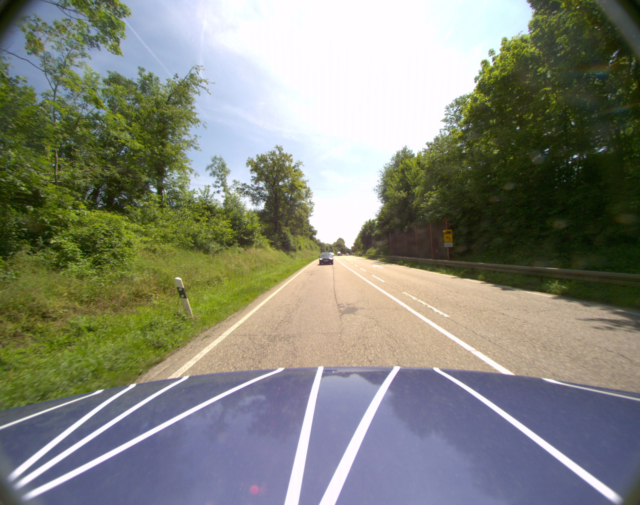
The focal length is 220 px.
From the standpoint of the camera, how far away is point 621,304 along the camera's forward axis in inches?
224

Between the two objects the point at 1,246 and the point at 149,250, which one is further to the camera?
the point at 149,250

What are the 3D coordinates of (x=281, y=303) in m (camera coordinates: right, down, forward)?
(-1.33, 1.62, 7.52)

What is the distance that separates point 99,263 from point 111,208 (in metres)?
13.5

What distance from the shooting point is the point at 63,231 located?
6707 millimetres

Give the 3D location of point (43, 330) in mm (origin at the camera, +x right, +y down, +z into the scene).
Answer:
(-5572, 1509, 4501)

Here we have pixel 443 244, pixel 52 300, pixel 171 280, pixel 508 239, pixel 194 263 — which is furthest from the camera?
pixel 443 244

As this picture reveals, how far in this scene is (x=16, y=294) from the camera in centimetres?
456

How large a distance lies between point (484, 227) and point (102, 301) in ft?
66.6

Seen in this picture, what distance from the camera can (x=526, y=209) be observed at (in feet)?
40.6

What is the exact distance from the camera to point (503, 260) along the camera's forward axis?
13.5 meters

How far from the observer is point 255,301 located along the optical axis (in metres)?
8.06

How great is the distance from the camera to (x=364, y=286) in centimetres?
1028

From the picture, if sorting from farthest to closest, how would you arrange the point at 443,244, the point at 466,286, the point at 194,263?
1. the point at 443,244
2. the point at 194,263
3. the point at 466,286

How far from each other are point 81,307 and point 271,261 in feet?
58.4

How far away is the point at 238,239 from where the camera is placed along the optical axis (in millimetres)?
20819

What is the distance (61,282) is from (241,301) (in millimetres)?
4214

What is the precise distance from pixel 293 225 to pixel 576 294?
43.4 metres

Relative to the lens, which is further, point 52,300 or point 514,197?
point 514,197

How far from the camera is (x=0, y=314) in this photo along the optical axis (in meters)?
4.12

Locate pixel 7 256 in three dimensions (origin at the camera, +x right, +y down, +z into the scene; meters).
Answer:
(-7.68, 0.05, 5.50)

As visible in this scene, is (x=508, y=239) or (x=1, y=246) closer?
(x=1, y=246)

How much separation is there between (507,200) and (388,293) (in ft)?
39.7
